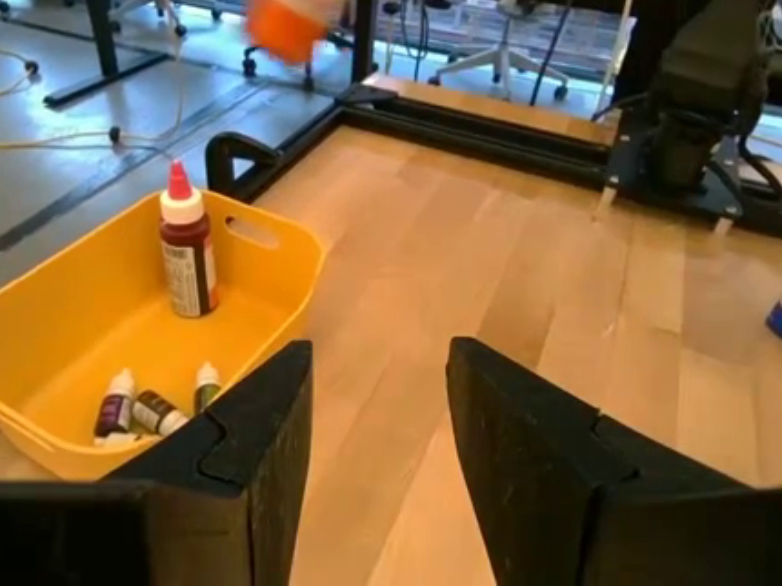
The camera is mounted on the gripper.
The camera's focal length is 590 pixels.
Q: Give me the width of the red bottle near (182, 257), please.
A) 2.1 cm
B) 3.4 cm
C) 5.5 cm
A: B)
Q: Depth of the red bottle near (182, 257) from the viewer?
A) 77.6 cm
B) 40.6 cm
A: B)
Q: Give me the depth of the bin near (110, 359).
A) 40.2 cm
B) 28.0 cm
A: A)
